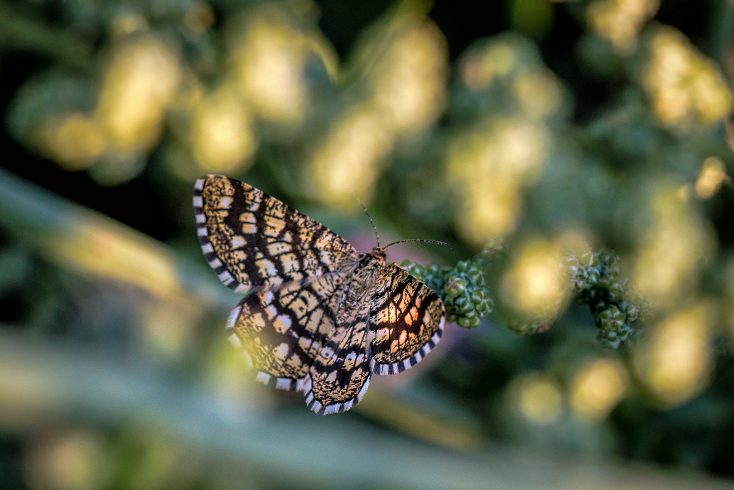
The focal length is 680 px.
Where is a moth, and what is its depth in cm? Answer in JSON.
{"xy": [311, 298], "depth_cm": 6.9}
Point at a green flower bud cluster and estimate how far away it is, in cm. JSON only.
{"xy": [460, 286], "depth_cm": 5.5}
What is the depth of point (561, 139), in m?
0.091
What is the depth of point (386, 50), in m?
0.102
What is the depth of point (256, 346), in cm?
6.4
